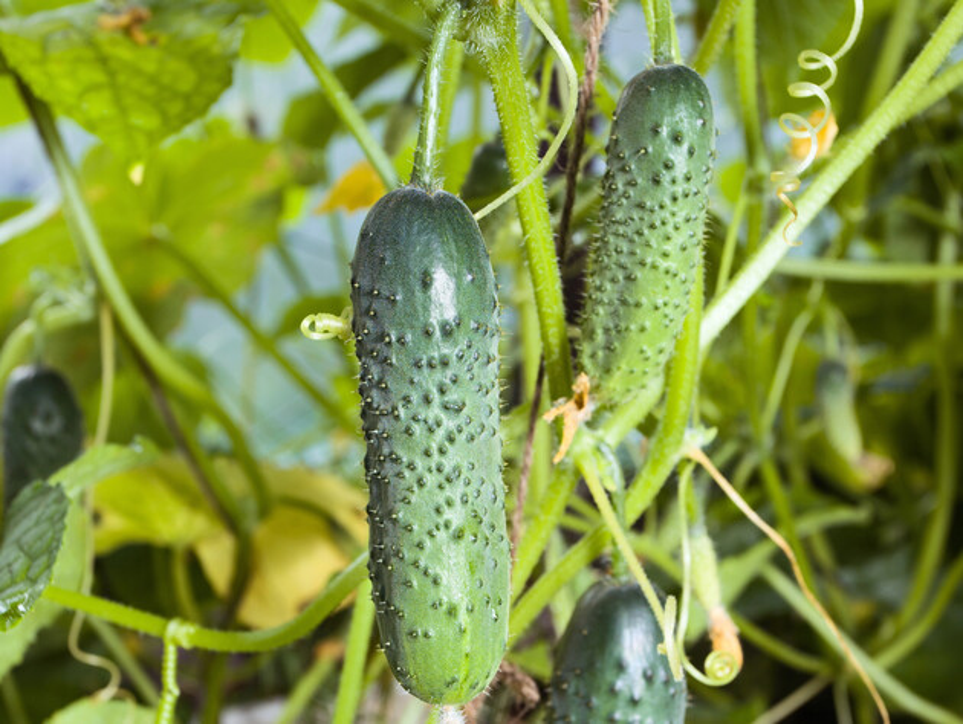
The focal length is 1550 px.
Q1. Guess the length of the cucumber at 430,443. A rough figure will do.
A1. Best guess, 11 centimetres.

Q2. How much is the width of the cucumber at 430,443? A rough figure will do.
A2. Something like 3 centimetres.

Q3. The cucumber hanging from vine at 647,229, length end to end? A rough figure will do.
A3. 8 centimetres end to end.

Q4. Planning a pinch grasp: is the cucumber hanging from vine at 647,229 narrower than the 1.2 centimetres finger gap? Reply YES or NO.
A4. NO.

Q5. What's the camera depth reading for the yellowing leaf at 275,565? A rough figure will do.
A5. Somewhere near 61 centimetres.

